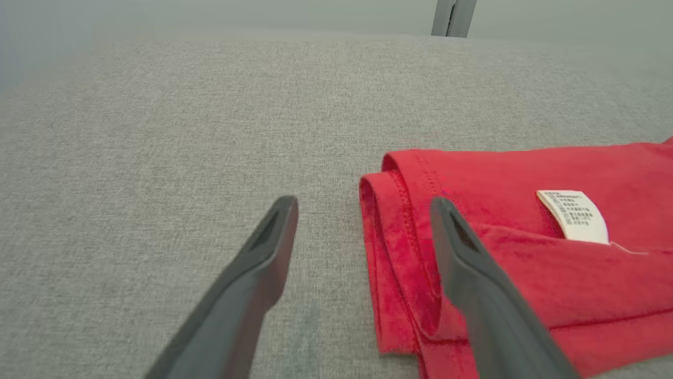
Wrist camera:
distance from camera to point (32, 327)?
139 mm

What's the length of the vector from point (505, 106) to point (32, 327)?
307 mm

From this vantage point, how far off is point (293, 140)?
219 mm

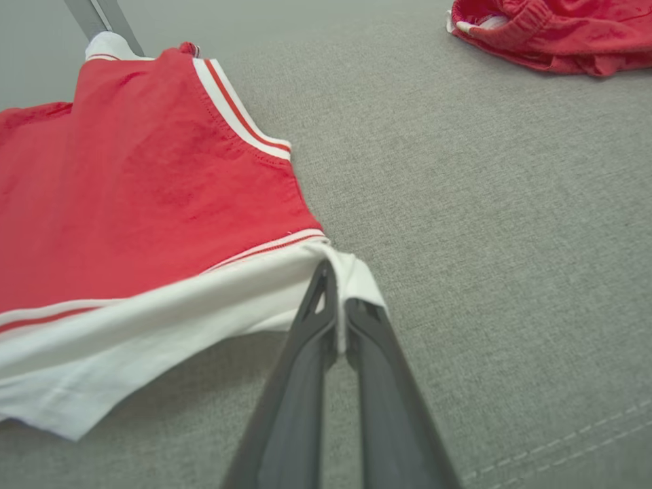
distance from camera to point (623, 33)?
212 mm

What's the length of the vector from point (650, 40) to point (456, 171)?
175 mm

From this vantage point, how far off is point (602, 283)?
129 mm

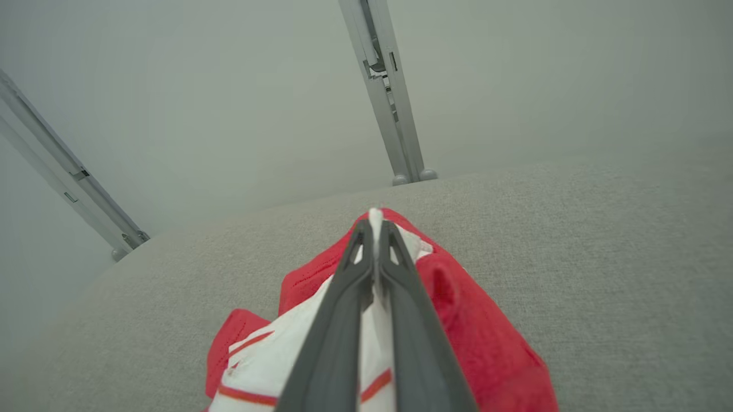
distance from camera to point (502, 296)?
194 mm

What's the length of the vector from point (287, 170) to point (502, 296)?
643 mm

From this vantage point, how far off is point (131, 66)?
647 mm

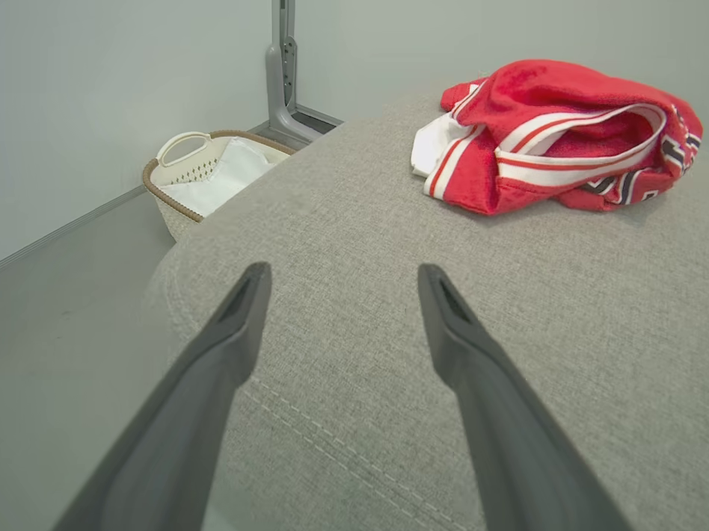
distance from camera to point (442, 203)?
251 mm

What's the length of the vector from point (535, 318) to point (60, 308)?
625 mm

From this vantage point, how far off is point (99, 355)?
475 mm

